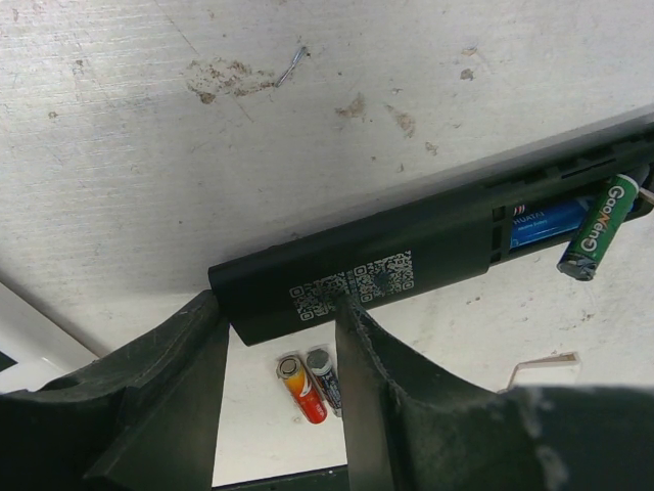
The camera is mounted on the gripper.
If this photo were flipped top-to-bottom, would the green battery at (605, 217) be to the left or right of the reddish-orange battery at (292, 373)? right
Which edge should a side-to-side scan start from, right or left, if the reddish-orange battery at (292, 373) is meant to come after the green battery at (605, 217)? right
Does a band rising from the image's bottom edge touch the blue battery at (557, 219) before it touches the reddish-orange battery at (292, 373)? no
